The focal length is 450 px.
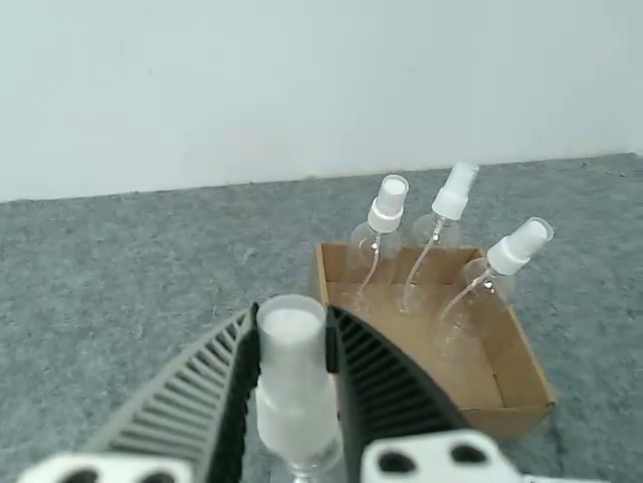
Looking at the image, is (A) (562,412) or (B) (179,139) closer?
(A) (562,412)

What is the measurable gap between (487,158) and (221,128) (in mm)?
383

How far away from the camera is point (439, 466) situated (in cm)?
7.0

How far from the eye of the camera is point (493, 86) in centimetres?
59.6

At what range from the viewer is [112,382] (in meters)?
0.369

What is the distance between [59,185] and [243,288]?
28.3cm

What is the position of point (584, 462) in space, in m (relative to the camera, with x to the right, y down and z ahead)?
(0.215, 0.176, 0.368)

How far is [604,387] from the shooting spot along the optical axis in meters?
0.418

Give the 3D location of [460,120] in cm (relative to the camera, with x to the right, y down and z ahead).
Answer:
(19.1, -17.1, 61.9)

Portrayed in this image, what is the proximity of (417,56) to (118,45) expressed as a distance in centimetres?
33.2

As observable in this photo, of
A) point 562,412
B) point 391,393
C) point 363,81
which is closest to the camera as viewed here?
point 391,393

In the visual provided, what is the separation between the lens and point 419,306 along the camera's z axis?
18.76 inches

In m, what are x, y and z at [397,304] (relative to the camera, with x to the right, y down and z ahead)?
(0.081, 0.062, 0.480)

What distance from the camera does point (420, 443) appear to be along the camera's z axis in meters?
0.075

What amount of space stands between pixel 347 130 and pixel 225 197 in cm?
18.6

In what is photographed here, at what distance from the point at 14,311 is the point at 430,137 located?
525mm

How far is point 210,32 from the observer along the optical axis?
0.471 metres

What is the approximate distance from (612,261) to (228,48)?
49.7cm

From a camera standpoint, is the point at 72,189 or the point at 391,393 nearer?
the point at 391,393

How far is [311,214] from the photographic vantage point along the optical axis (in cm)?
53.0

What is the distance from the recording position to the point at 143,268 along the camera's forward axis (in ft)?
1.463

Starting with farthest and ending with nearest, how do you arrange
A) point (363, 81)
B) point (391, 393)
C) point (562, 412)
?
1. point (363, 81)
2. point (562, 412)
3. point (391, 393)
